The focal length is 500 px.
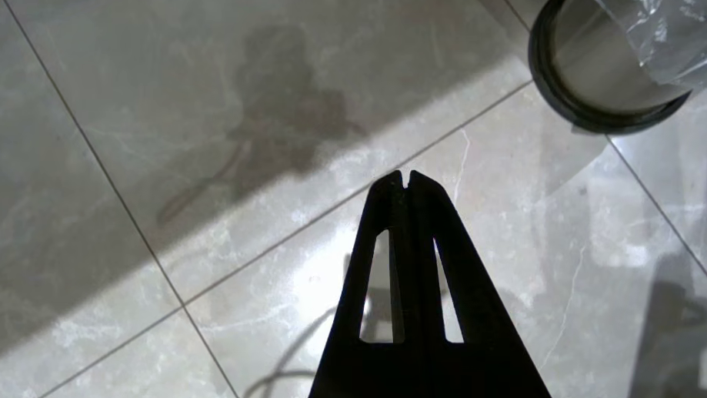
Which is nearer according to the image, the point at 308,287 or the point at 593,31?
the point at 593,31

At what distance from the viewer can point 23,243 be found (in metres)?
0.695

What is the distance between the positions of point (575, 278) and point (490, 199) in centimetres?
15.4

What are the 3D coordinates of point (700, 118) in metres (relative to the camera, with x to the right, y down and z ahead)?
(0.483, -0.113, 0.683)

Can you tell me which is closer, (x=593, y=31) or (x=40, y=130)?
(x=593, y=31)

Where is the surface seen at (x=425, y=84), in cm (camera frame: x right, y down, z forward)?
(10.3, -16.2, 71.2)

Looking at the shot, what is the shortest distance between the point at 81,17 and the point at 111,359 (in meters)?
0.496

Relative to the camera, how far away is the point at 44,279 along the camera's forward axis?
26.99 inches

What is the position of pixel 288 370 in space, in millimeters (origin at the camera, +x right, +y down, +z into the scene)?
(-85, 229, 655)

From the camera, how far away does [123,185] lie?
70.1 centimetres

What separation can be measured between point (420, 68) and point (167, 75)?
0.364 meters

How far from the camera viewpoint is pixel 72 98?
0.725 meters

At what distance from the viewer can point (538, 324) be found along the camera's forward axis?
0.651m

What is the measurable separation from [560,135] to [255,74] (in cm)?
43.9

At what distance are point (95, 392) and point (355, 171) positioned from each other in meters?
0.459

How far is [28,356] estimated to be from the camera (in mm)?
672

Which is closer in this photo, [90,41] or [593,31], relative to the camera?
[593,31]

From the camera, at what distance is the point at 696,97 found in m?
0.686

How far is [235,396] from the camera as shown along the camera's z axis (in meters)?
0.653

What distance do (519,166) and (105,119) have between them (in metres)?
0.588

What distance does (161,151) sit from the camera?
2.324 ft
